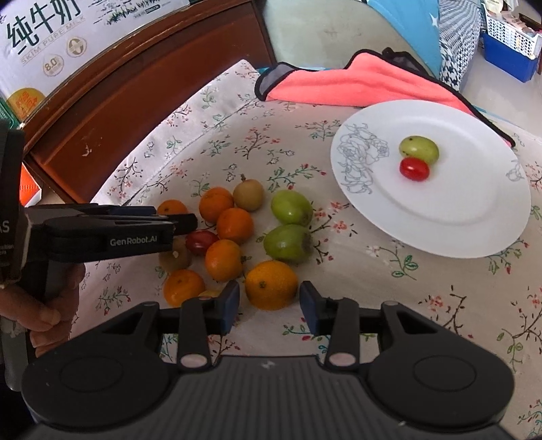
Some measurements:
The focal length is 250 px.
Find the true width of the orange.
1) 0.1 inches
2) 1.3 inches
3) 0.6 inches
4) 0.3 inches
2)

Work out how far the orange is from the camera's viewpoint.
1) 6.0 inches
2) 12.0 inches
1)

